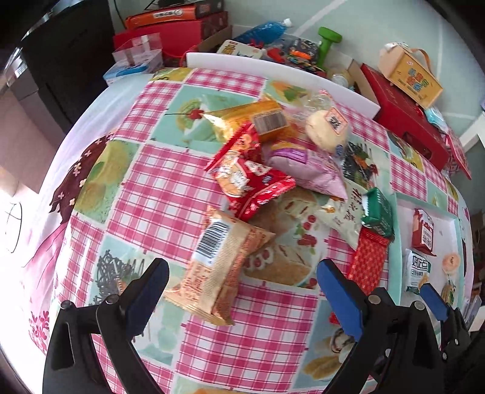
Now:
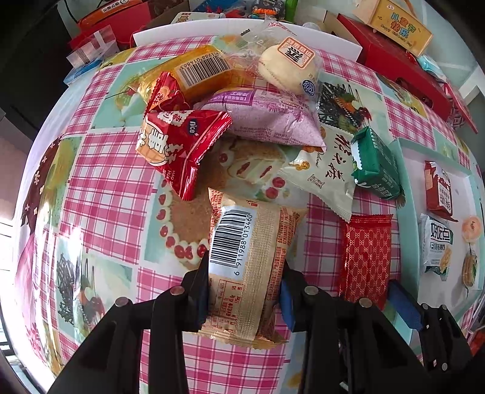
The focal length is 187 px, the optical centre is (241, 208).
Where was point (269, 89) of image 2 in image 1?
[309, 144]
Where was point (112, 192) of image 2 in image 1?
[179, 205]
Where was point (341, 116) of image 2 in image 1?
[356, 172]
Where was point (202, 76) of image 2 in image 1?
[268, 127]
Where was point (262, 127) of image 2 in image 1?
[307, 179]
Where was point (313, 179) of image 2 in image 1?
[335, 220]
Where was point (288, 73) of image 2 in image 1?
[328, 138]
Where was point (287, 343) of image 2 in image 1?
[308, 334]
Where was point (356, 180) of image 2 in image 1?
[363, 222]
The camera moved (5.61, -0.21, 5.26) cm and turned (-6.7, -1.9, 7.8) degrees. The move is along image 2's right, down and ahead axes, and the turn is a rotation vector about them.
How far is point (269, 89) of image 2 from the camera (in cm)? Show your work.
Same point in image 1: (309, 144)
Lens distortion: too large to triangulate
Estimated depth ~ 16.2 cm
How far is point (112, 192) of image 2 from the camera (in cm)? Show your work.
Same point in image 1: (179, 205)
Lens distortion: too large to triangulate
Estimated depth ~ 14.1 cm
